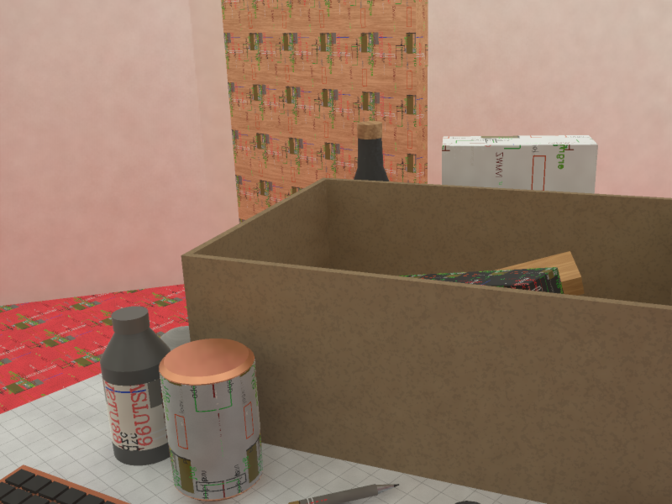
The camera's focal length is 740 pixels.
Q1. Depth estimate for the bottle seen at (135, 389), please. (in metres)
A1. In camera coordinates, the bottle seen at (135, 389) has a depth of 0.607 m.

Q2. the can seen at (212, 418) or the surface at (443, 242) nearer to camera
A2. Between the can seen at (212, 418) and the surface at (443, 242), the lens is nearest to the can seen at (212, 418).

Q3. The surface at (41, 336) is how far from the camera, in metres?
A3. The surface at (41, 336) is at a depth of 2.796 m.

